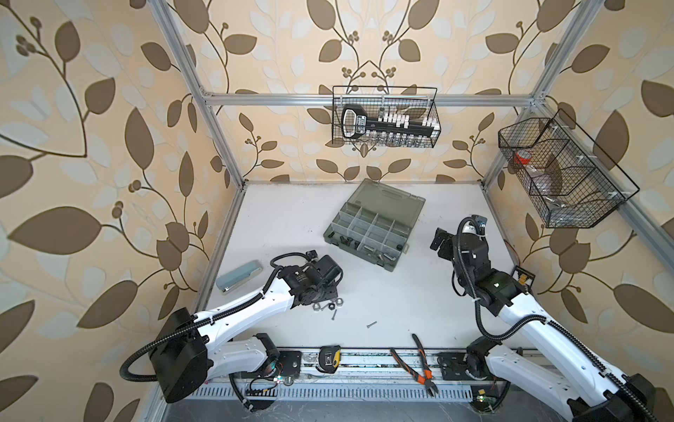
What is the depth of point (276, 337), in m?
0.843
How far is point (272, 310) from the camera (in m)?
0.521
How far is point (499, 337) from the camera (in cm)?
48.1
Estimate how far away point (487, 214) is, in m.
1.117
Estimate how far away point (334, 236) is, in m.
1.047
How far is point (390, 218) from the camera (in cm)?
104.2
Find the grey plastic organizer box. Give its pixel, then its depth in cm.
(375, 223), 106.9 cm
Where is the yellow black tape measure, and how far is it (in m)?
(328, 354), 0.747 m
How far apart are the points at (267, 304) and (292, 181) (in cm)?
83.2
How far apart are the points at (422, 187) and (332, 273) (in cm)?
73.9
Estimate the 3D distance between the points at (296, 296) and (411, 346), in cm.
45.8
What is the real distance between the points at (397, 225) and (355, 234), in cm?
18.4
